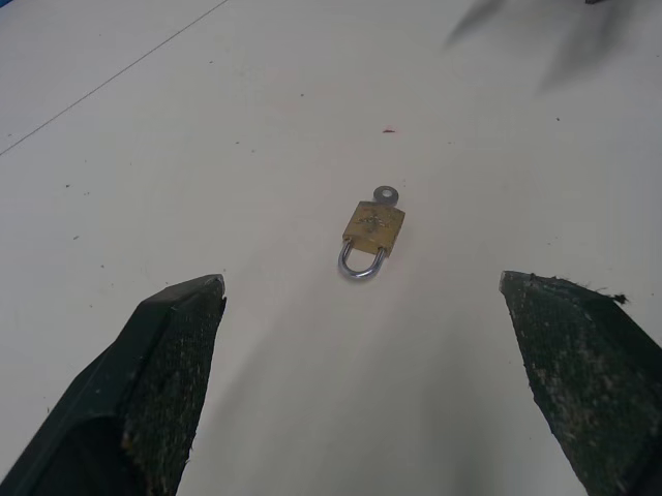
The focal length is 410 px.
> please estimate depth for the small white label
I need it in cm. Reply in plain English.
I don't see any small white label in this image.
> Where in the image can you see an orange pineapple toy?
I'd need a view that shows the orange pineapple toy, and this one doesn't.
